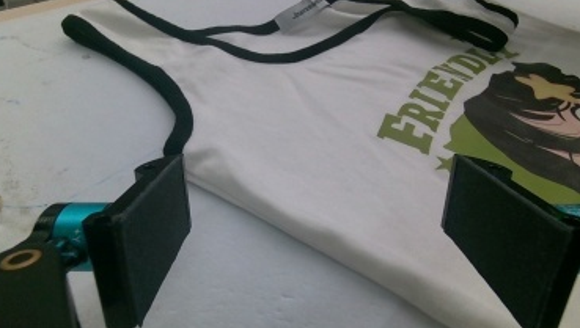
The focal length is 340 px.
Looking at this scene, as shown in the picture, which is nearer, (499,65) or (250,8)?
(499,65)

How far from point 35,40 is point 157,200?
248mm

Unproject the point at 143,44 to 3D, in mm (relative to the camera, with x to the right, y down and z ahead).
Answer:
(-107, -87, 249)

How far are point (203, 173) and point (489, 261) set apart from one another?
0.396 ft

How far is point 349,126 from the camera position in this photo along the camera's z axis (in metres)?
0.193

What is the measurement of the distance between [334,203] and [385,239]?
0.027 meters

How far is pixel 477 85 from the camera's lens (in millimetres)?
233

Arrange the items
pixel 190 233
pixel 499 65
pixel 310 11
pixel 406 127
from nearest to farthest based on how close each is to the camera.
pixel 190 233 < pixel 406 127 < pixel 499 65 < pixel 310 11

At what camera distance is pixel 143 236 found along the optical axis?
0.231 feet

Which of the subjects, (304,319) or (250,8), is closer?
(304,319)

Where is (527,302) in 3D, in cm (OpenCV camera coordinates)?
(5.1, 3.0, 7.3)

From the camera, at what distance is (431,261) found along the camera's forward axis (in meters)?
0.135

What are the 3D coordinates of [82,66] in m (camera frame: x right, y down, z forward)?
(-0.137, -0.064, 0.223)

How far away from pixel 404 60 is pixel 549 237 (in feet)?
0.686

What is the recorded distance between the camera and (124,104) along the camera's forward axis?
197mm

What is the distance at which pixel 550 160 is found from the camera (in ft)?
0.599

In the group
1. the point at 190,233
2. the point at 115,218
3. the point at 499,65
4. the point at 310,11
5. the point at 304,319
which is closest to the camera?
the point at 115,218

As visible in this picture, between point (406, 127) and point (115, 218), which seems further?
point (406, 127)

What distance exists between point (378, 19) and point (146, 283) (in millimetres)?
297

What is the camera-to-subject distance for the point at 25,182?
0.495ft

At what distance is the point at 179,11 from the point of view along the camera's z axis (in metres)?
0.295

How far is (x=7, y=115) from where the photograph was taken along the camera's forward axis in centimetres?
18.4

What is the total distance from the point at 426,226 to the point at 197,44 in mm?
203
